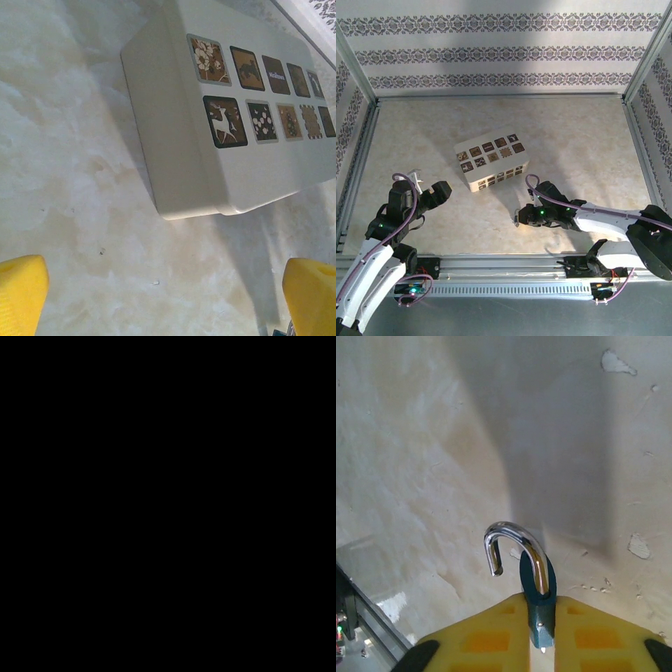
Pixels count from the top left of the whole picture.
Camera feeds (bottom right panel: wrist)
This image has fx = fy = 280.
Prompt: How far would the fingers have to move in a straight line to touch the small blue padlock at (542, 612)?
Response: 0.7 cm.

